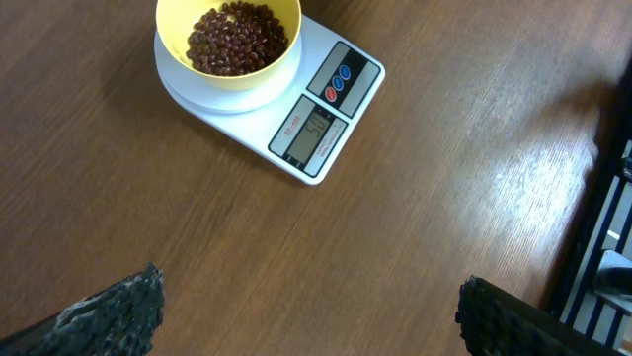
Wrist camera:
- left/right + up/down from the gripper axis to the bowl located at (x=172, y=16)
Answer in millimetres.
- Left by 124 millimetres / up by 77 millimetres
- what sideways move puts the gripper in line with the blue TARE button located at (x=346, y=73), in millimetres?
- Right by 31 millimetres
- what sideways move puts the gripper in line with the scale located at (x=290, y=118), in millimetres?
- Left by 25 millimetres
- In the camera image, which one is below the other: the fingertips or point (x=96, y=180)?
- The fingertips
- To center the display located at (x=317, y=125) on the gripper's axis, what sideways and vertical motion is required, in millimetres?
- Right by 1 millimetre, down by 21 millimetres
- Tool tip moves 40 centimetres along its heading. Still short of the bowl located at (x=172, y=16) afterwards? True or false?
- False
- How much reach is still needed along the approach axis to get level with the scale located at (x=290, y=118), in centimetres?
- 24.1 centimetres
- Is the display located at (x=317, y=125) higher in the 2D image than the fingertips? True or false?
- True
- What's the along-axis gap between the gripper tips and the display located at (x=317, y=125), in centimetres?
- 24.1 centimetres
